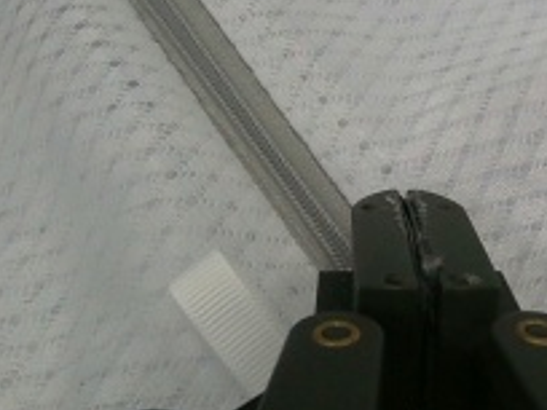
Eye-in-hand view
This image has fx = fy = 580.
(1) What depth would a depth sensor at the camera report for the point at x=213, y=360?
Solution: Around 9 cm.
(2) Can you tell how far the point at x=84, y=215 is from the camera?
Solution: Its depth is about 12 cm.
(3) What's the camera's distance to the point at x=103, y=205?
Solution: About 12 cm from the camera.
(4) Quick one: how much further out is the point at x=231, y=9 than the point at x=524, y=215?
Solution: That's about 4 cm.
